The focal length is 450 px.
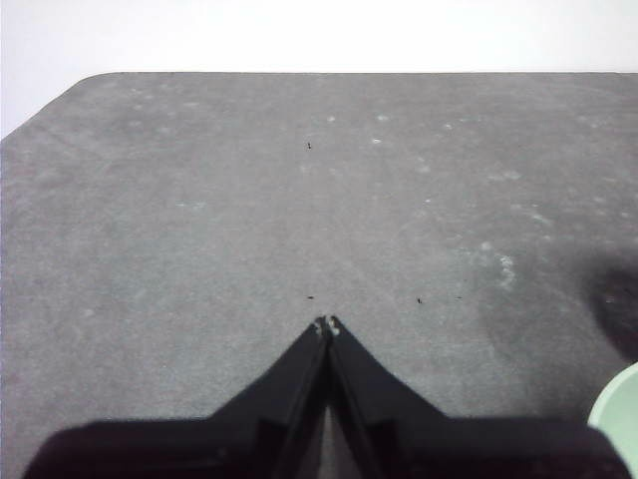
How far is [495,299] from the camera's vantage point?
12.15 inches

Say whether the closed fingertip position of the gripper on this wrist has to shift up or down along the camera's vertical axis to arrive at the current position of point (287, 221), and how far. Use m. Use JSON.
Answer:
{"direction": "up", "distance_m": 0.043}

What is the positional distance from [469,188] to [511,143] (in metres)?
0.13

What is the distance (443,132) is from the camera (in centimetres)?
54.6

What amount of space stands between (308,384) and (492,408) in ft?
0.60

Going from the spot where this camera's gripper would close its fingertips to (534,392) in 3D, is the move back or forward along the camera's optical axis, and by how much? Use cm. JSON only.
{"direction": "forward", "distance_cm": 11.6}

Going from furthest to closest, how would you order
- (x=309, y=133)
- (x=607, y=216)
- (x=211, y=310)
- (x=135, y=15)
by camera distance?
1. (x=135, y=15)
2. (x=309, y=133)
3. (x=607, y=216)
4. (x=211, y=310)

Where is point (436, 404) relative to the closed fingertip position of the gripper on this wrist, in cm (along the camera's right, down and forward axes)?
(5.8, 6.0, 10.9)

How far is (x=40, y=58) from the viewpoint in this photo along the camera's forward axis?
70.6 cm

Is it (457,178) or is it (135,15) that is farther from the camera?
(135,15)

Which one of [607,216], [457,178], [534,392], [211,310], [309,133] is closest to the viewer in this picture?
[534,392]

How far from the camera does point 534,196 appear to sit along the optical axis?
1.394 ft

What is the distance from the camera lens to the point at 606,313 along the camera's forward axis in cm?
30.0

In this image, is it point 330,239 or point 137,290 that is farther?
point 330,239

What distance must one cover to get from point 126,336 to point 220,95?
449 millimetres

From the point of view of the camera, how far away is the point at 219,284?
1.036 feet

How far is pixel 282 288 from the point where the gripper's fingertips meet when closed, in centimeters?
18.4

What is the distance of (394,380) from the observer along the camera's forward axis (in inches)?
3.65

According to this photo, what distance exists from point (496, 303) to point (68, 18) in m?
0.73

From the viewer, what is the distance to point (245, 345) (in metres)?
0.27

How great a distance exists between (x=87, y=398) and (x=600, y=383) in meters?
0.28

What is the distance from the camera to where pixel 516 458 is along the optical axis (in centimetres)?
5.2

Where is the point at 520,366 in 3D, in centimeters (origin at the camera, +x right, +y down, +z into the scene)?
(11.2, 7.3, 26.3)

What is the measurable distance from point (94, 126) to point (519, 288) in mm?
497

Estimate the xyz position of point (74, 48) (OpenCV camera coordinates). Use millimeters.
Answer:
(-390, -297, 702)

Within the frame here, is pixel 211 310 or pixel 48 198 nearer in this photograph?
pixel 211 310

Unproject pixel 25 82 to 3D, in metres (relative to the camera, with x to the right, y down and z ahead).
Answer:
(-0.481, -0.253, 0.725)
